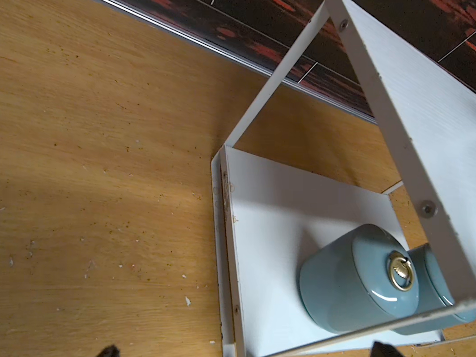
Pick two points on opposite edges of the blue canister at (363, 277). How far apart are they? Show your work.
Actual size ≈ 9.5 cm
Endpoints: (301, 298), (410, 262)
Apparent size = √((410 − 301)² + (298 − 262)²) = 115 px
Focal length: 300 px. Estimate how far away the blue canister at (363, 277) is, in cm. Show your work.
Distance = focal length × actual size ÷ apparent size = 300 × 9.5 ÷ 115 = 24.8 cm
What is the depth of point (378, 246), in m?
0.238
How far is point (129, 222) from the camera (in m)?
0.269
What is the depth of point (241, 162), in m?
0.328
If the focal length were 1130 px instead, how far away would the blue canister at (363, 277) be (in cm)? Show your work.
Distance = focal length × actual size ÷ apparent size = 1130 × 9.5 ÷ 115 = 93.3 cm
